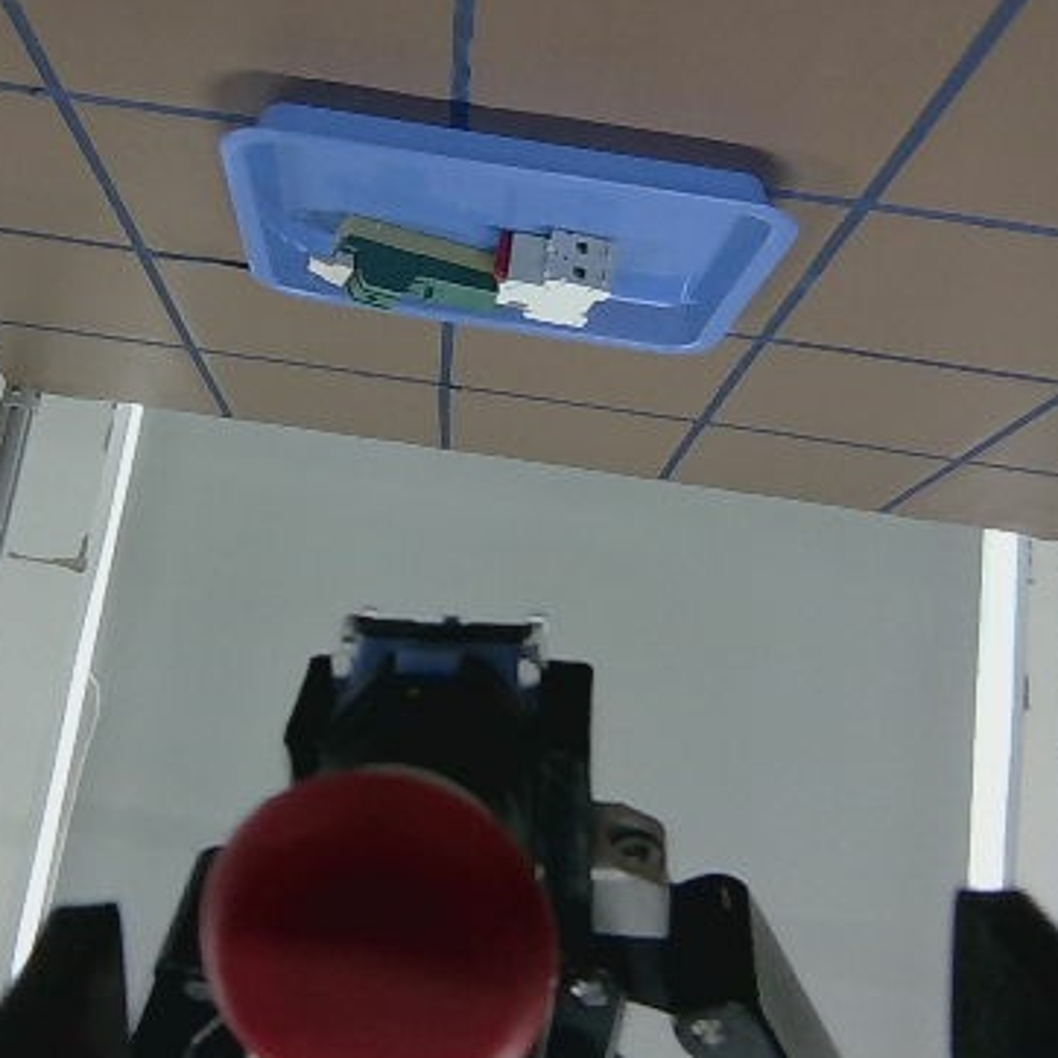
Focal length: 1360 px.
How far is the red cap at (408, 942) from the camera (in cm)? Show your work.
Real size ~ 4.0 cm
Opposite edges: (203, 942), (556, 942)
Size in the image = 556 - 203 = 353 px
Depth = focal length * real size / size in the image = 1360 * 4.0 / 353 = 15.4 cm
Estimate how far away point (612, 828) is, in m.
0.225
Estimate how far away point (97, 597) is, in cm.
260.5
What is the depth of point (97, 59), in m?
0.754
